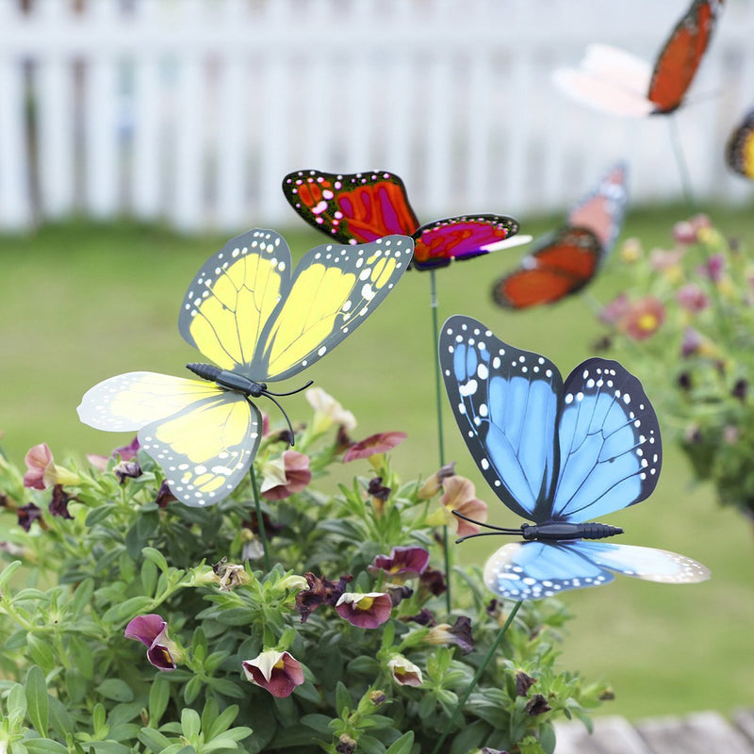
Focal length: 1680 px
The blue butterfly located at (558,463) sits 615 millimetres from the camera.
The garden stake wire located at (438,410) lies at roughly 672 millimetres from the camera.
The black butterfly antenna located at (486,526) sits 611 millimetres from the camera.
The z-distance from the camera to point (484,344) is 614 millimetres.
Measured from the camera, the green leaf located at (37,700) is 621 millimetres away.
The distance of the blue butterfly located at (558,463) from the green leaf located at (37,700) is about 211 millimetres.
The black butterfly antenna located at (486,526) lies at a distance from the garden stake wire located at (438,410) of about 75 millimetres.
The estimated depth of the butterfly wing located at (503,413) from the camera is 613 millimetres.
